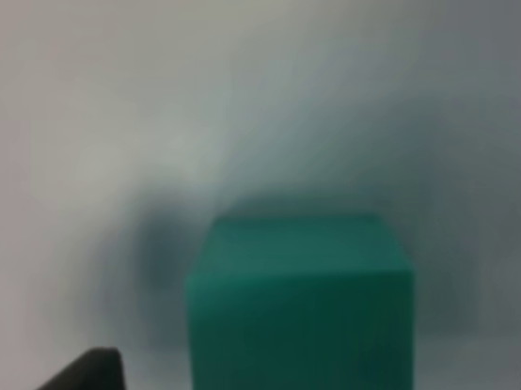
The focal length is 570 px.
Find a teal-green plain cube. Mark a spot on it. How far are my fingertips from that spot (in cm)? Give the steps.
Where the fingertips would meet: at (311, 368), depth ≈ 12.0 cm
Teal-green plain cube: at (301, 301), depth ≈ 10.2 cm
Forward = object depth − fingertip depth = 10.2 − 12.0 = -1.8 cm
Right of the fingertips ≈ -0.2 cm
Down from the fingertips ≈ -1.6 cm
Distance = √(forward² + right² + down²) = √((-1.8)² + (-0.2)² + (-1.6)²) = 2.4 cm
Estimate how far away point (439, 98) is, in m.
0.128
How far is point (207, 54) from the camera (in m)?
0.123
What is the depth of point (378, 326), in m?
0.104
